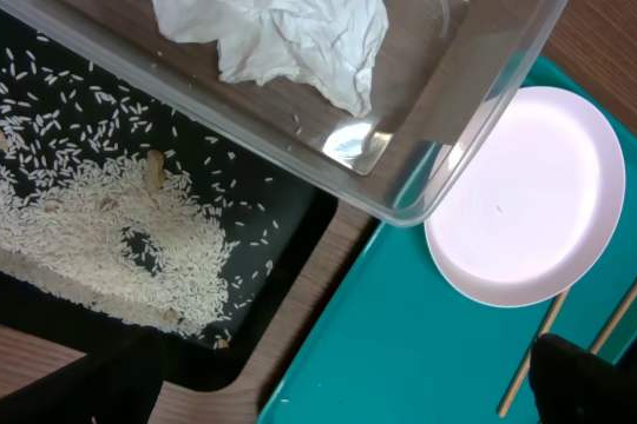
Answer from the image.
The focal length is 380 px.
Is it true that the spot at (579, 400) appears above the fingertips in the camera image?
No.
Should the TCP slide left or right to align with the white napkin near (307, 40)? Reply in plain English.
Relative to my fingers, the white napkin is on my left.
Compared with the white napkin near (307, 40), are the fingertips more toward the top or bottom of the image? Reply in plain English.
The fingertips are closer to the bottom edge than the white napkin near (307, 40).
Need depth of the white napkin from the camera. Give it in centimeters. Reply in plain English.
The white napkin has a depth from the camera of 26 cm.
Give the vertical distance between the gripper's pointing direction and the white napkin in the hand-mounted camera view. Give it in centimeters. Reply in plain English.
Seen from the wrist camera, the white napkin sits off the gripper axis vertically, at 6 cm up.
